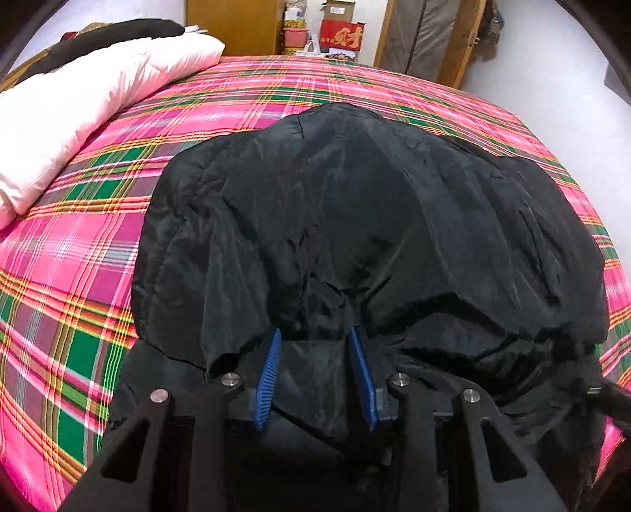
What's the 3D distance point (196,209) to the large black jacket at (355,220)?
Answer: 95 mm
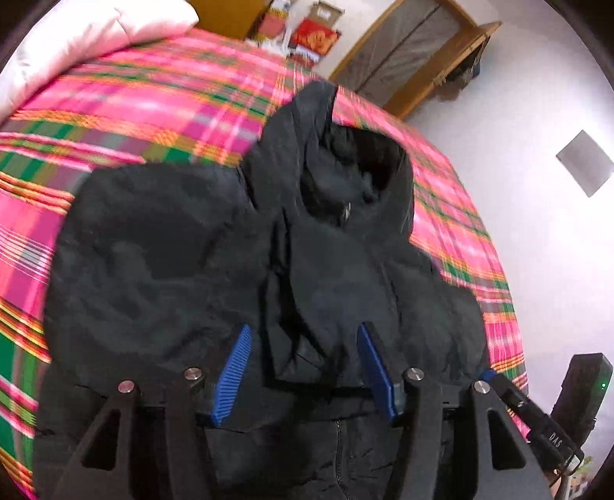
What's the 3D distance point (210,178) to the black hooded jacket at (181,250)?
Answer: 90 mm
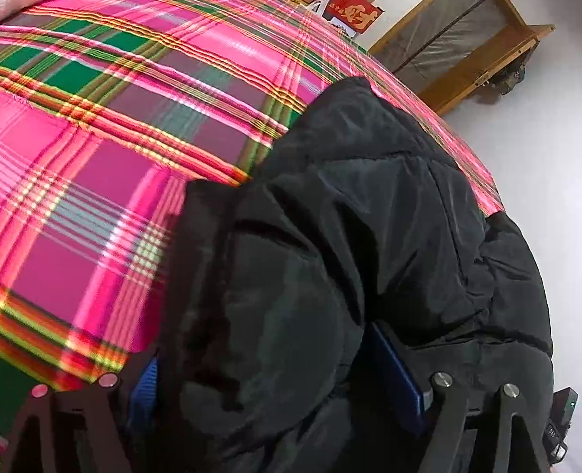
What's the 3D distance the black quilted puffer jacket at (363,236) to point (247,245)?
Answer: 45 mm
